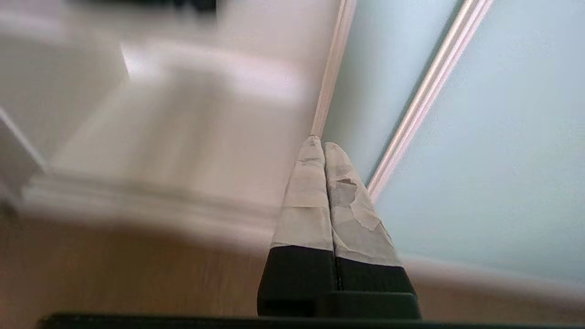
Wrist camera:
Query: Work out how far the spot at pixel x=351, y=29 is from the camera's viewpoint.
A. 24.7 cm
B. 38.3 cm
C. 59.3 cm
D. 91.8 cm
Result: B
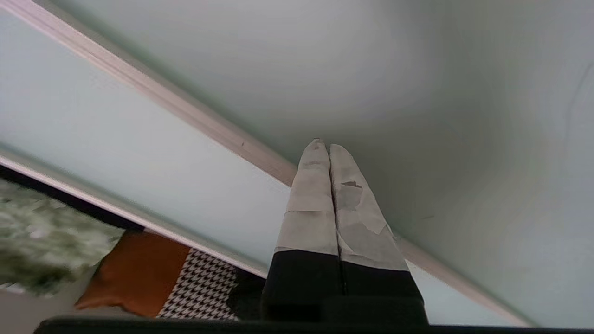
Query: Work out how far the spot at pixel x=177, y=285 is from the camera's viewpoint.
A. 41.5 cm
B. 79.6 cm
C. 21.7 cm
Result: B
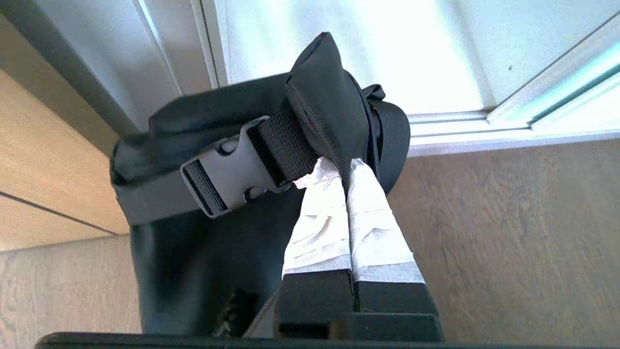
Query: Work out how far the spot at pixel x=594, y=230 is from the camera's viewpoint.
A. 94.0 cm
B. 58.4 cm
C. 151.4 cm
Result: A
